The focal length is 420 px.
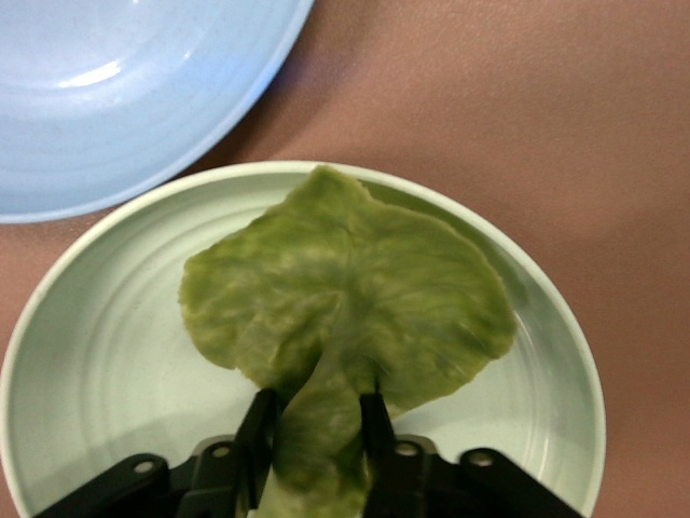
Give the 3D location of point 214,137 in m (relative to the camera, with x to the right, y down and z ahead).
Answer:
(-0.036, -0.033, 0.111)

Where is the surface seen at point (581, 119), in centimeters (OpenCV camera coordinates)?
(7.5, -4.5, 13.3)

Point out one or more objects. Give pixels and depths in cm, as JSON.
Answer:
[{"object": "pale green plate", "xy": [96, 356], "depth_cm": 14.0}, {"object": "lettuce", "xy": [356, 291], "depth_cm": 12.2}]

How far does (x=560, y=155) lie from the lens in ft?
0.445

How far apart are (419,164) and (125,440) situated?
0.144 m

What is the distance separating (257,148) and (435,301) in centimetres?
7.5

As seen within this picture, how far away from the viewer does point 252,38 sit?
0.367ft

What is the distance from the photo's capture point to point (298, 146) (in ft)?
0.450

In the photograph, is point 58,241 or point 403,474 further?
point 58,241

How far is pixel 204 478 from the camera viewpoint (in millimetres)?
100

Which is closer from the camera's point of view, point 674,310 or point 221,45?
point 221,45

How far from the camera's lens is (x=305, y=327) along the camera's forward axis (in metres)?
0.129

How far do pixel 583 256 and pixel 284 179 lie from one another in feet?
0.344

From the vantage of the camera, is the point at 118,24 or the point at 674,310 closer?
the point at 118,24

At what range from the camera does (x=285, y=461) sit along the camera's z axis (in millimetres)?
125

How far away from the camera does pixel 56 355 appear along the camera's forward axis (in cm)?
12.9

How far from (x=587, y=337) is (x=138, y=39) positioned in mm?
179

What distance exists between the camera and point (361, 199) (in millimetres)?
112
